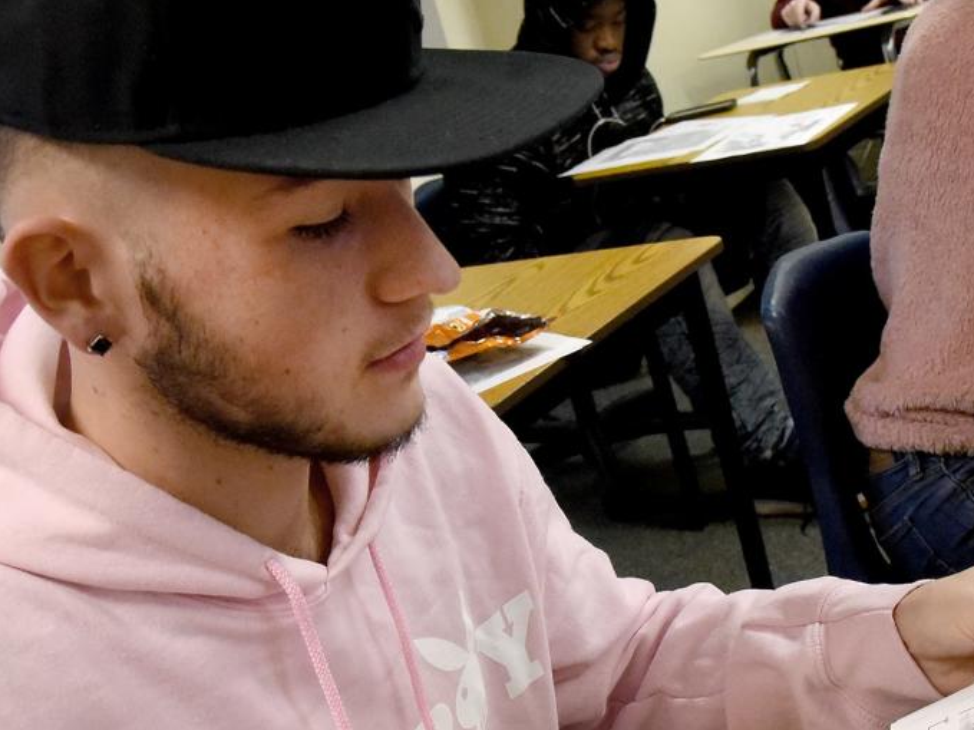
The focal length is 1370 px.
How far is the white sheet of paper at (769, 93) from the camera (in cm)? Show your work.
Endpoints: (736, 99), (806, 87)
Physical size ≈ 19.4 cm
Size in pixels = √((806 − 736)² + (99 − 87)²) = 71 px
Distance from the camera = focal length × physical size / size in pixels = 1370 × 19.4 / 71 = 374.3 cm
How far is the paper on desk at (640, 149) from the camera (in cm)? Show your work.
Endpoints: (567, 175), (730, 117)
Physical size ≈ 41.8 cm
Size in pixels = √((730 − 567)² + (175 − 117)²) = 173 px
Distance from the camera = focal length × physical size / size in pixels = 1370 × 41.8 / 173 = 331.0 cm
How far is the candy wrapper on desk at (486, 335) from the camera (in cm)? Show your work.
Endpoints: (432, 318), (545, 330)
Physical size ≈ 16.9 cm
Size in pixels = √((545 − 432)² + (330 − 318)²) = 114 px
Distance from the camera = focal length × physical size / size in pixels = 1370 × 16.9 / 114 = 203.1 cm
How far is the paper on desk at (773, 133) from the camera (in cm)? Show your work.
Endpoints: (692, 161), (856, 105)
Physical size ≈ 38.8 cm
Size in pixels = √((856 − 692)² + (161 − 105)²) = 173 px
Distance from the camera = focal length × physical size / size in pixels = 1370 × 38.8 / 173 = 307.3 cm
